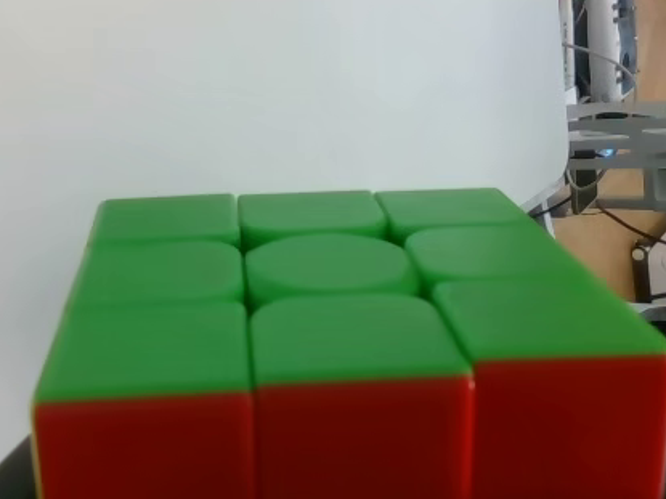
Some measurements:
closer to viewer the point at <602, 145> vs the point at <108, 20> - the point at <108, 20>
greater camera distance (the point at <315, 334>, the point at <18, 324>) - the point at <18, 324>
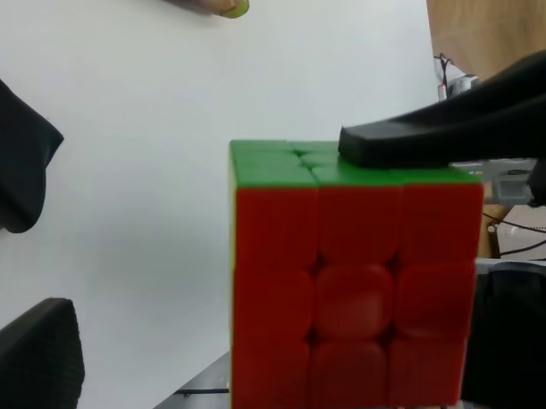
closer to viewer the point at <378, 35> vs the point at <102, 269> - the point at <102, 269>
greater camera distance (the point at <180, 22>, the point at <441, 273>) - the point at <180, 22>
